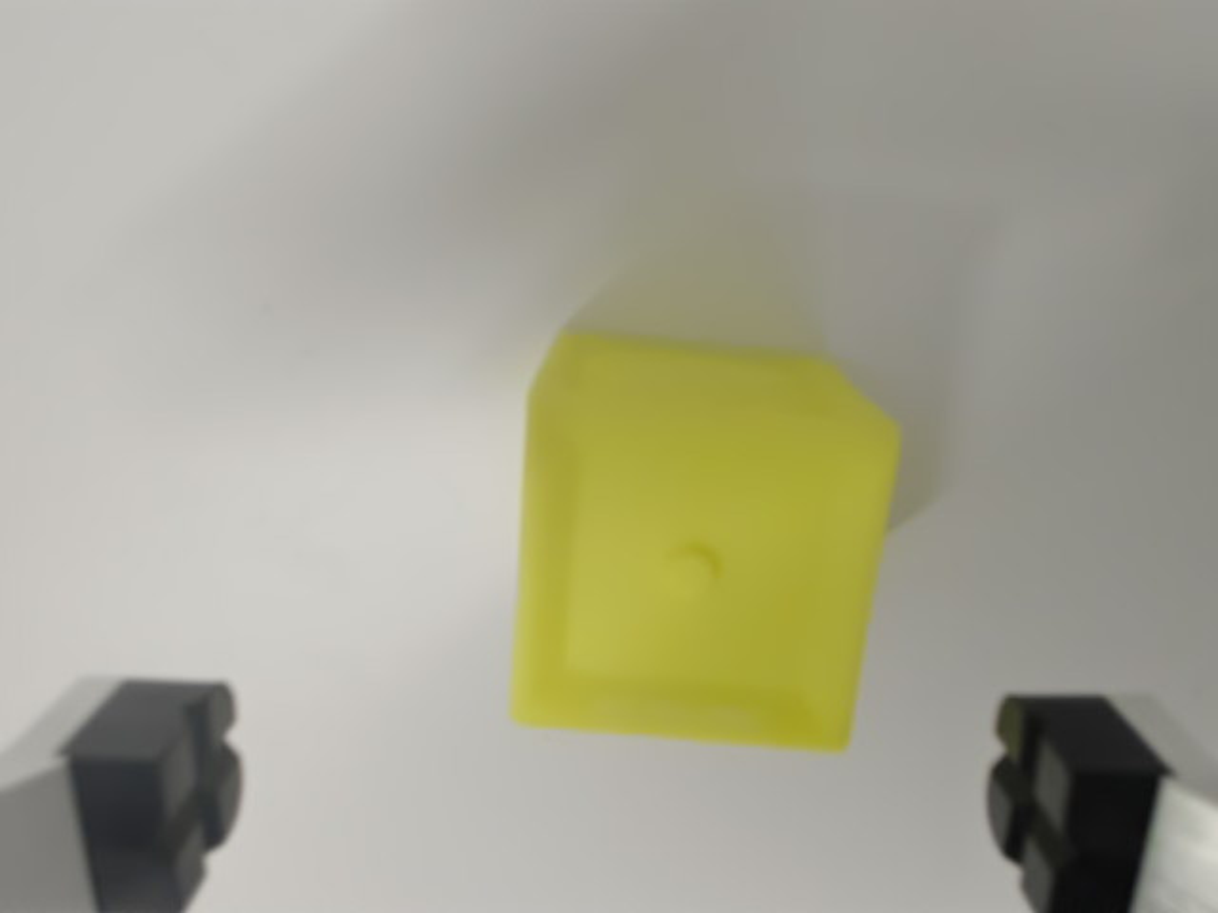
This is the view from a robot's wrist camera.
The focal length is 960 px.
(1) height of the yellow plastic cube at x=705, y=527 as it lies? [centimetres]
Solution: 5.4 centimetres
